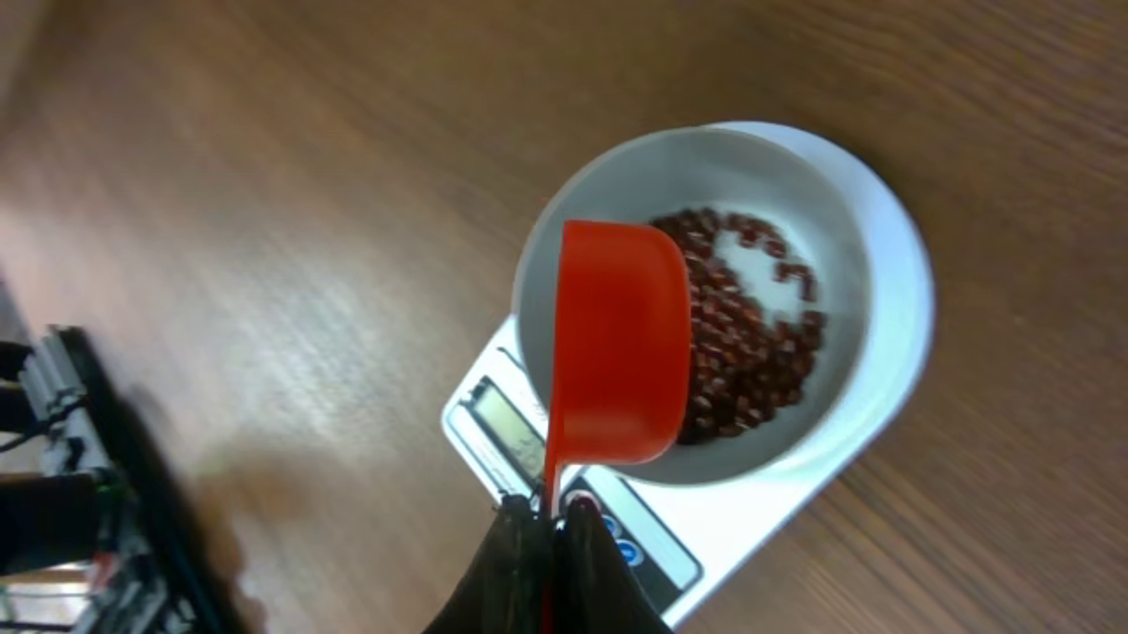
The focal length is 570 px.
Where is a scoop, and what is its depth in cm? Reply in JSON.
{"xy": [621, 360], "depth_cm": 9.8}
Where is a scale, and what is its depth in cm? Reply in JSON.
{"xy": [688, 529], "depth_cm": 23.9}
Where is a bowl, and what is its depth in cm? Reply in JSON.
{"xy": [691, 168], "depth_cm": 21.3}
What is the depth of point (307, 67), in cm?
42.7
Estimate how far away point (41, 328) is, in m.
0.563
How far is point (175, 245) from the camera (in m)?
0.477
